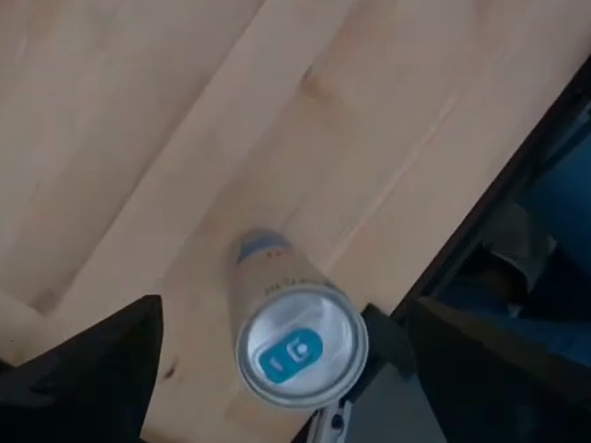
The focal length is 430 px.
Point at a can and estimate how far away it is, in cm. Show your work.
Position in the image: (299, 328)
Endpoints: (238, 370), (328, 280)
Span in the image = sqrt((328 - 238)**2 + (370 - 280)**2) = 127 px
Real span ~ 5.0 cm
Distance from the camera = focal length * real span / span in the image = 430 * 5.0 / 127 = 16.9 cm
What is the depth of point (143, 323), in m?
0.089
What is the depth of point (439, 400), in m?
0.091
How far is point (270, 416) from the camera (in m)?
0.319
